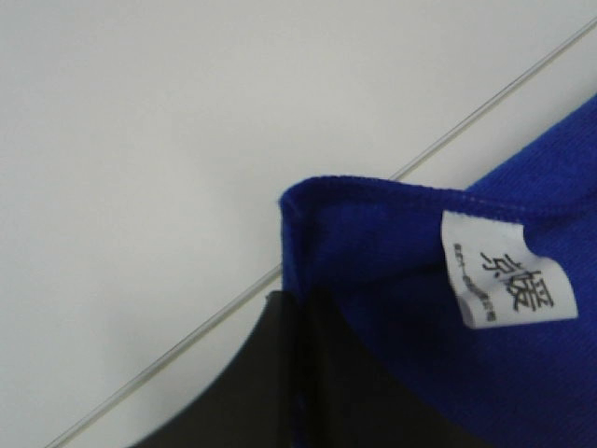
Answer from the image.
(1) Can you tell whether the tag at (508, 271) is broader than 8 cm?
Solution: no
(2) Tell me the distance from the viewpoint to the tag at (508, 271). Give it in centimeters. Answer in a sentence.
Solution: The range from the camera to the tag at (508, 271) is 15.6 cm.
